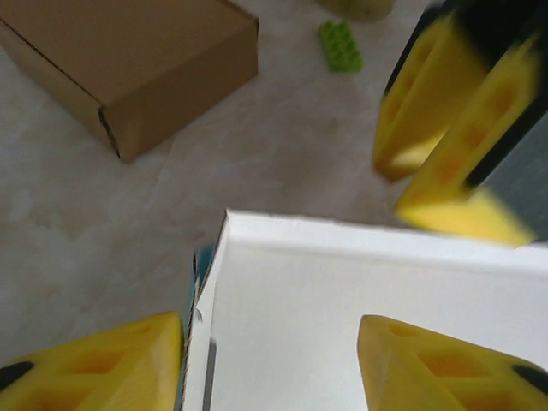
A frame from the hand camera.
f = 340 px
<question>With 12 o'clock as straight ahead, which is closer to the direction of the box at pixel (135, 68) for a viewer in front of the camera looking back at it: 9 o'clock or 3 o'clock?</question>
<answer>3 o'clock</answer>
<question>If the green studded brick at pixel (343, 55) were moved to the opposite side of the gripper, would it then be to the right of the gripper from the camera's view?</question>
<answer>no</answer>
